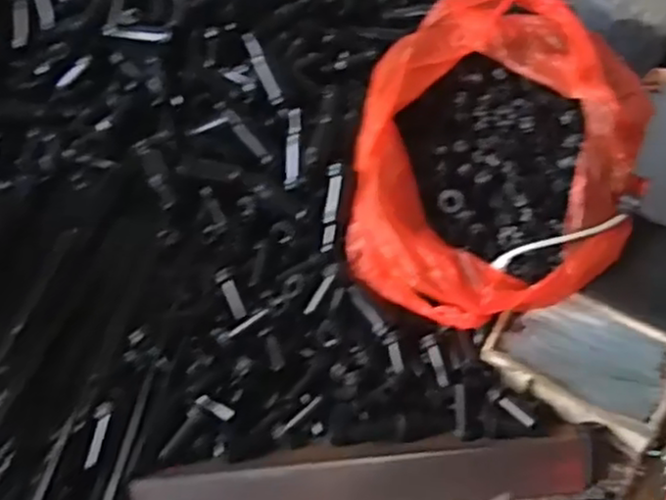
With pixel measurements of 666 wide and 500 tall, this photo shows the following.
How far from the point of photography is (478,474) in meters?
0.48

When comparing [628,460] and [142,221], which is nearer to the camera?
[628,460]

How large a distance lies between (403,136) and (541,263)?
5.87 inches

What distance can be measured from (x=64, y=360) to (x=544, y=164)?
14.76 inches

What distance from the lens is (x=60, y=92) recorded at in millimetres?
683

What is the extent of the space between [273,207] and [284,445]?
0.18 metres

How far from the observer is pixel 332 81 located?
623 millimetres

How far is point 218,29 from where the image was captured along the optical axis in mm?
672

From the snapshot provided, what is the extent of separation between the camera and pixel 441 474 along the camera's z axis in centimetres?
48.1

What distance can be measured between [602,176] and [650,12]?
23.5 centimetres

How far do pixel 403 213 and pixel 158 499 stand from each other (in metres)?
0.24

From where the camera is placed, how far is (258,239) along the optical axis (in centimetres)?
56.1

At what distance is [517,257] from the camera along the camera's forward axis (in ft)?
1.67

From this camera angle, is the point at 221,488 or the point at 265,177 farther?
the point at 265,177

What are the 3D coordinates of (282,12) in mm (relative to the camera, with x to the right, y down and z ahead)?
(-49, -236, 702)

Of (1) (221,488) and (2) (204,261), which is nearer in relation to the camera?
(1) (221,488)

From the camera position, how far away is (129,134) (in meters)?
0.62

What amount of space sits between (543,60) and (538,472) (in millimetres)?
302

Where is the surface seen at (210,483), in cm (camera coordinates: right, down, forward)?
(-7.4, 14.7, 48.3)

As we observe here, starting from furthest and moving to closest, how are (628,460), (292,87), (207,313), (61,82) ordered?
(61,82)
(292,87)
(207,313)
(628,460)

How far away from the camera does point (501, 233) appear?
0.53 meters

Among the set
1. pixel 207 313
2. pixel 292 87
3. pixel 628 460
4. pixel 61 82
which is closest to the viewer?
pixel 628 460

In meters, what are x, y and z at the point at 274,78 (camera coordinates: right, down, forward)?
(-0.047, -0.145, 0.603)
